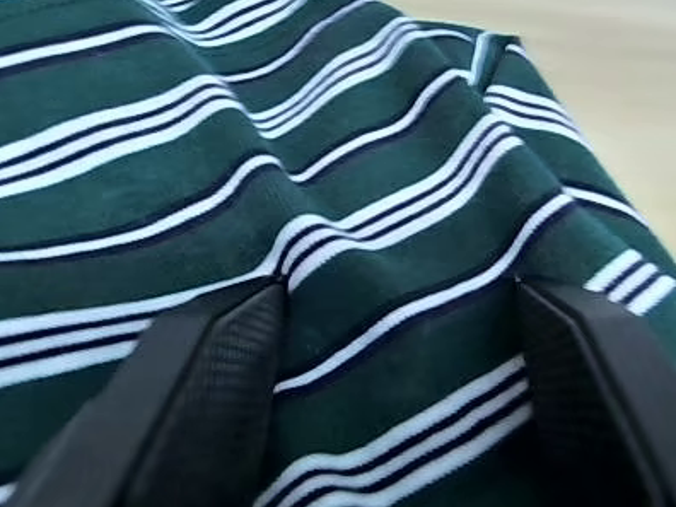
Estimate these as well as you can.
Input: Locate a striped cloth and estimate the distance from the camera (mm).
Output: (115, 140), 118 millimetres
